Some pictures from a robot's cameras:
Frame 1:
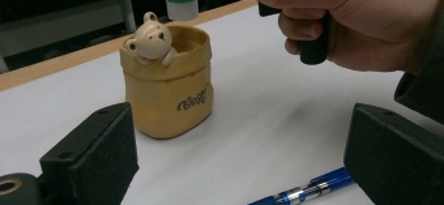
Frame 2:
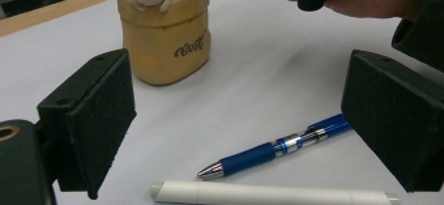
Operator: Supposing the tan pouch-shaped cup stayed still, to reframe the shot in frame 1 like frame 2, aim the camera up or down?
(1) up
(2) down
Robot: (2) down
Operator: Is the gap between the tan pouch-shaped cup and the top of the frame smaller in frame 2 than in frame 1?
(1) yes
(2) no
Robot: (1) yes
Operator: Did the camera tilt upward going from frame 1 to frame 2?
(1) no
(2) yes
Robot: (1) no
